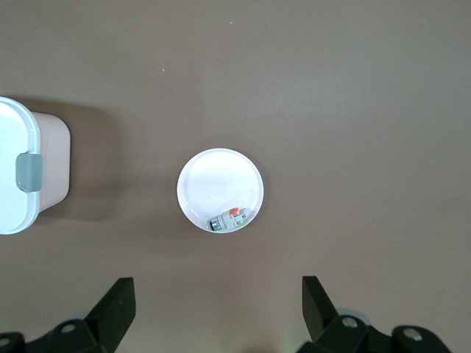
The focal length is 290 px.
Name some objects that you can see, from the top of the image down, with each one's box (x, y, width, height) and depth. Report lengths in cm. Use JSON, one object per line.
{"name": "white plastic container", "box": [0, 97, 70, 138], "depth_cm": 47.5}
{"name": "white plate", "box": [177, 149, 86, 84], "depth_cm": 61.7}

